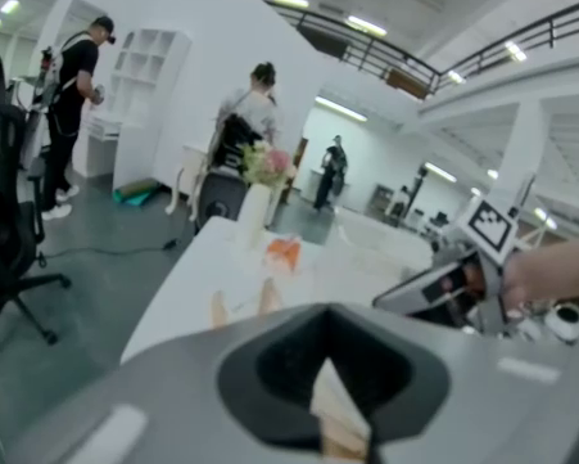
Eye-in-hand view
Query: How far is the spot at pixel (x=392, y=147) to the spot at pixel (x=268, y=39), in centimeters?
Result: 344 cm or so.
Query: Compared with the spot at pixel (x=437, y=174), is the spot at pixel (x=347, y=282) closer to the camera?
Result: yep
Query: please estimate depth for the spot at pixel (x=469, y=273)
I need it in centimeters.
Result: Roughly 15 cm.
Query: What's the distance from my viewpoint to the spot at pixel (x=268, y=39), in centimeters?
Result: Approximately 153 cm.
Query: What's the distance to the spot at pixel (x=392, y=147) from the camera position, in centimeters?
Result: Close to 374 cm.
